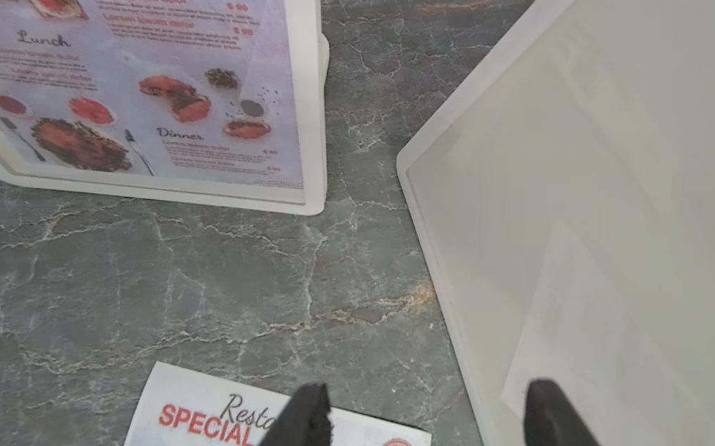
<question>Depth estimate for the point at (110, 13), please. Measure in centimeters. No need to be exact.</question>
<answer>16 cm</answer>
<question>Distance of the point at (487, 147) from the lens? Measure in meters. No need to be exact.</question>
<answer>0.19 m</answer>
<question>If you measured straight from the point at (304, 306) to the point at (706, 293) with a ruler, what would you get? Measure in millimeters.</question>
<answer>190 mm</answer>
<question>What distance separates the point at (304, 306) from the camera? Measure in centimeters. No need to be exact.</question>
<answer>27 cm</answer>
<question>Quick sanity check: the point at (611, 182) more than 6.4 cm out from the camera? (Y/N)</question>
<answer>Y</answer>
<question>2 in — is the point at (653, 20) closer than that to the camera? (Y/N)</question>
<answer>N</answer>
